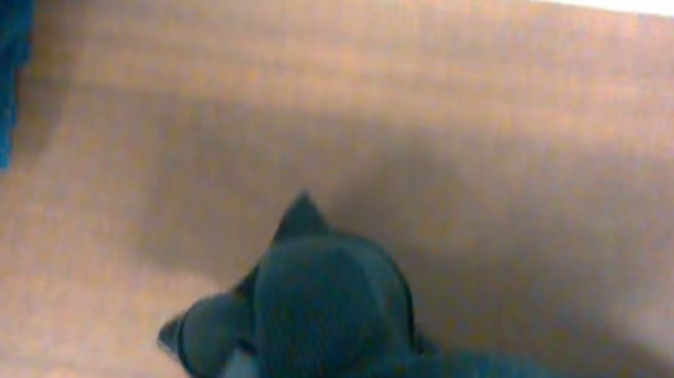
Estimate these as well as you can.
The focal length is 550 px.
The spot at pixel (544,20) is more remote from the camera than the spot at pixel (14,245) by 3.2 inches.
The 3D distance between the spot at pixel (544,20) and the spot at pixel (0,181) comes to 19.8 inches.
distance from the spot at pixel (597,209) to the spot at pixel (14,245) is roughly 18.7 inches
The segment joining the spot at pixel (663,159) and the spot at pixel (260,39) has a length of 14.1 inches.
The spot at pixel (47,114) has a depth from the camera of 18.1 inches.
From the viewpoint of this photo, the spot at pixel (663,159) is 18.6 inches away.
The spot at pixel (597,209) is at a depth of 18.0 inches.
